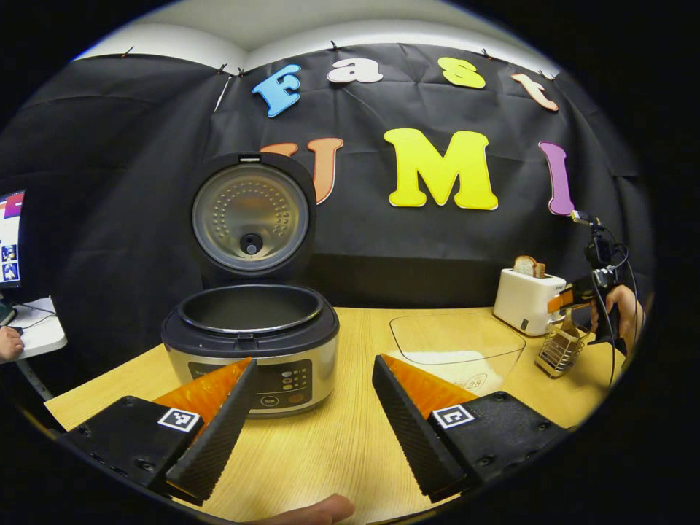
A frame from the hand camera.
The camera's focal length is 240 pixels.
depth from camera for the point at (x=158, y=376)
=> 23.2cm
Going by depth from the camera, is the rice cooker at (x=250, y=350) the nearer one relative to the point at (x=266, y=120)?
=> yes
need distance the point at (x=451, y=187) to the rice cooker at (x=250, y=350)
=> 66.4cm
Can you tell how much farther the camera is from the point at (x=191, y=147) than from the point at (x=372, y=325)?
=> 11.5cm
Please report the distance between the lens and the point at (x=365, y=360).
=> 38.7cm
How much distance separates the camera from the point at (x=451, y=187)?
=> 59.9cm
